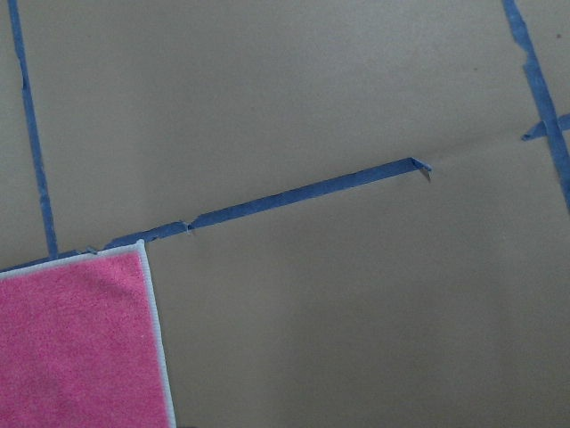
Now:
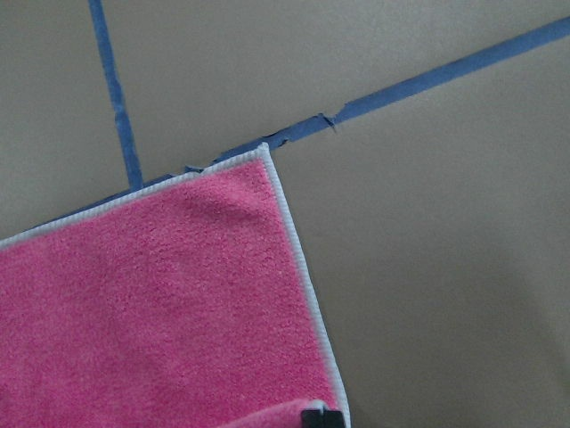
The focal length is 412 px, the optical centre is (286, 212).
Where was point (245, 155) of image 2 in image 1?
[126, 247]
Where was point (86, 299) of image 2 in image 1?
[17, 334]
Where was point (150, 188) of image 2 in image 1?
[61, 260]
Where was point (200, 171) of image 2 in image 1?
[96, 254]
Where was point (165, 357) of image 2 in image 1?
[65, 382]
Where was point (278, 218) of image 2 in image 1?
[144, 297]
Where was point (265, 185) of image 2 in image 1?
[138, 271]
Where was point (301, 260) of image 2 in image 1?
[157, 329]
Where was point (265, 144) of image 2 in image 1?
[141, 241]
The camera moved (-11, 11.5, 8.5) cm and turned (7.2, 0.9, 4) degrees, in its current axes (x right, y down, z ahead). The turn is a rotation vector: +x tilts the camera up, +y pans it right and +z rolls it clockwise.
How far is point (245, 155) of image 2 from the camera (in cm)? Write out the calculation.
Same point in image 1: (126, 247)
Lens distortion: small
With the camera's turn undone = (126, 247) rotated by (-7.2, -0.9, -4) degrees = (120, 312)
Shift in y = 312 - 155 = 157 px
Pixels from centre = 312 - 212 = 100 px
Depth = (focal length * move down - pixels from centre * move ahead) / shift = (412 * 11.5 - 100 * 8.5) / 157 = (4738 - 850) / 157 = 3888 / 157 = 24.8 cm
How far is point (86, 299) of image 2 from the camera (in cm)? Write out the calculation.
Same point in image 1: (17, 334)
Lens distortion: small
With the camera's turn undone = (17, 334) rotated by (-7.2, -0.9, -4) degrees = (5, 415)
Shift in y = 415 - 299 = 116 px
Pixels from centre = 415 - 212 = 203 px
Depth = (focal length * move down - pixels from centre * move ahead) / shift = (412 * 11.5 - 203 * 8.5) / 116 = (4738 - 1725.5) / 116 = 3012.5 / 116 = 26.0 cm
